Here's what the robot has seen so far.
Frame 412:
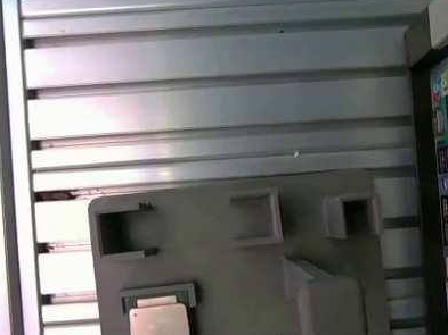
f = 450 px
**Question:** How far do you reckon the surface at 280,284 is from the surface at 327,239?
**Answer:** 50 millimeters

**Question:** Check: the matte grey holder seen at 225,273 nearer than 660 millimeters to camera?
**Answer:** yes

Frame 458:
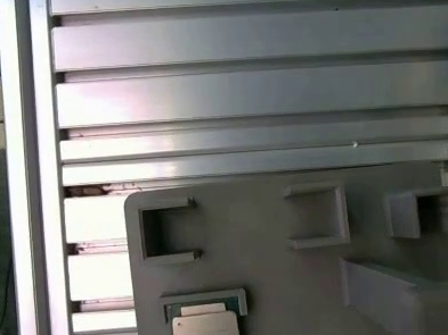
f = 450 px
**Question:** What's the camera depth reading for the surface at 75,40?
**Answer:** 328 millimeters

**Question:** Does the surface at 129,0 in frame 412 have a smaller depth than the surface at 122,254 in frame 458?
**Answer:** no

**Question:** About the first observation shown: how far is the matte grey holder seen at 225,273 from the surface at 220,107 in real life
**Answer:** 128 millimeters

